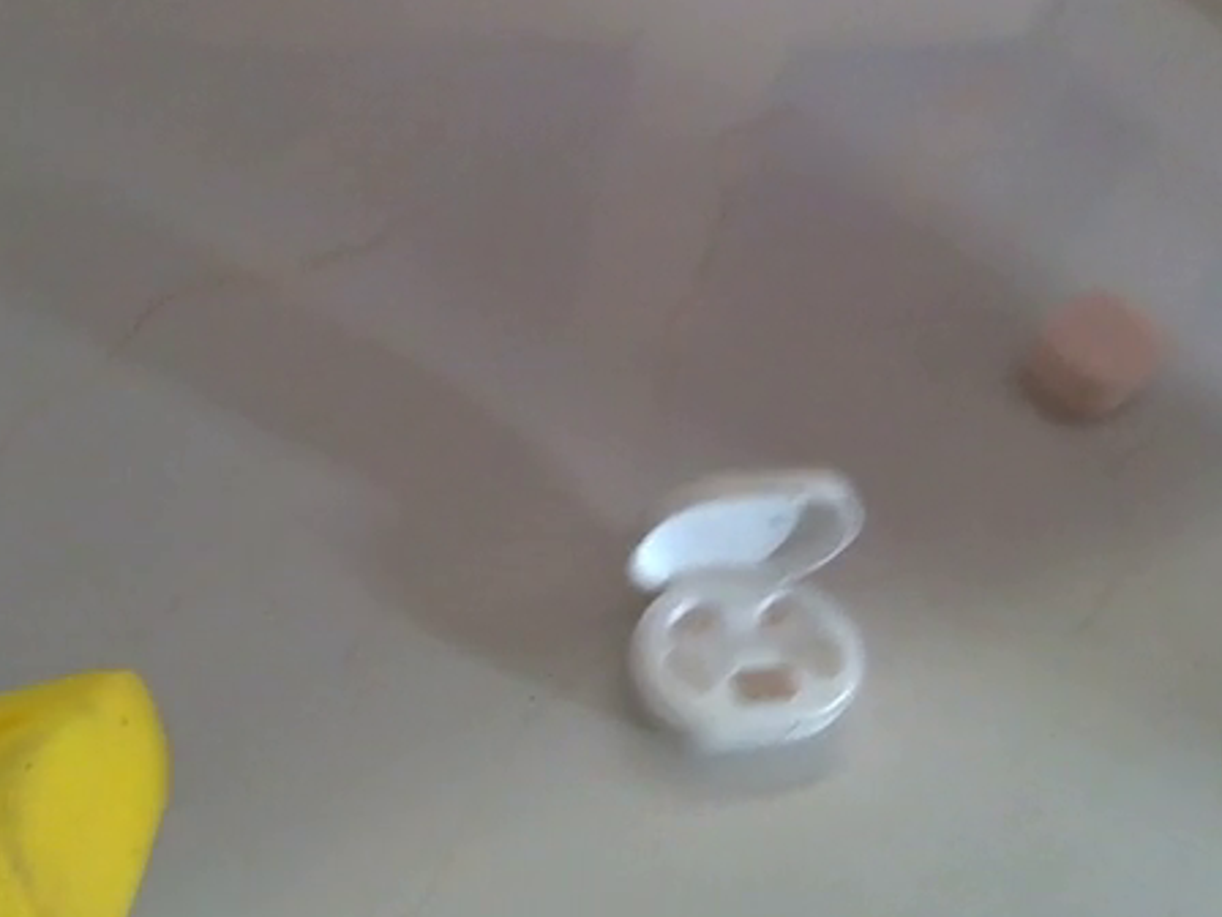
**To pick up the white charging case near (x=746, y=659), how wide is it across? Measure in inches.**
Around 2 inches.

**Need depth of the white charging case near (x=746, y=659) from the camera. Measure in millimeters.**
Around 262 millimeters.

